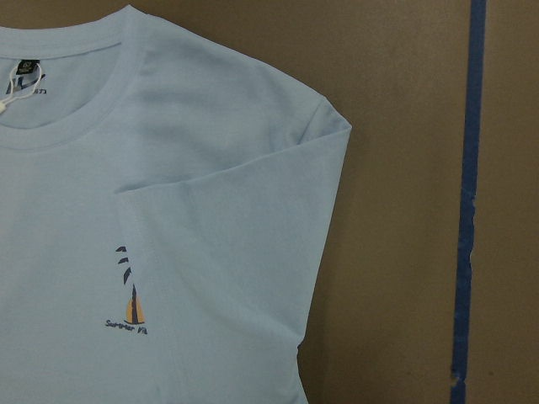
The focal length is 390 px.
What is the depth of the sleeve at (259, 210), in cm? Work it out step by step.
True size ≈ 13.7 cm
Endpoints: (150, 185), (328, 226)
Size in pixels = √((328 − 150)² + (226 − 185)²) = 183 px
Depth = focal length × true size ÷ size in pixels = 390 × 13.7 ÷ 183 = 29.2 cm
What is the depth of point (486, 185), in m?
0.267
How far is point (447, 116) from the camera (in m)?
0.270
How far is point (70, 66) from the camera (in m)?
0.305
